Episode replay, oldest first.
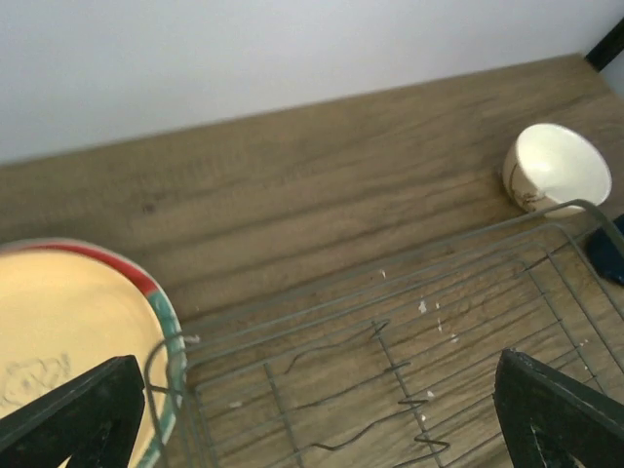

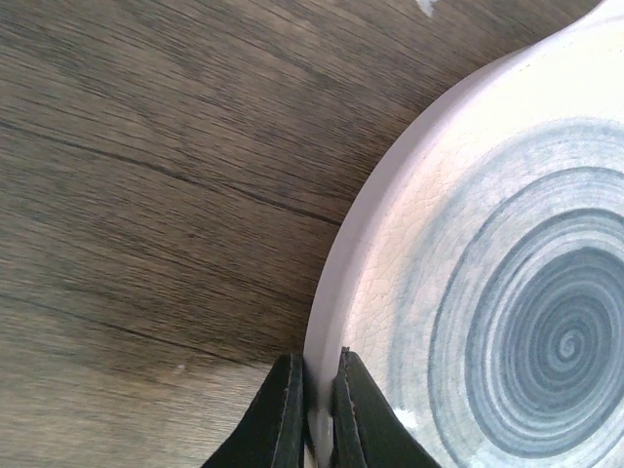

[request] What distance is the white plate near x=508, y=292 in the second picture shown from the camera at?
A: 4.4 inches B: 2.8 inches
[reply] A
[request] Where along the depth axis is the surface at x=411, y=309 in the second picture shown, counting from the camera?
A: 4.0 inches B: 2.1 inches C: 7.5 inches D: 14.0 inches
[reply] A
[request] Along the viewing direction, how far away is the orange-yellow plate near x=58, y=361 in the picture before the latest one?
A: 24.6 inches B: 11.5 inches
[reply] B
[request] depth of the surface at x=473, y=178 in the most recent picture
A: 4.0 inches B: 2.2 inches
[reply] A
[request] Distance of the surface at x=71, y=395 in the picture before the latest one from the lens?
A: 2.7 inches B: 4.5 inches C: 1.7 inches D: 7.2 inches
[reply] A
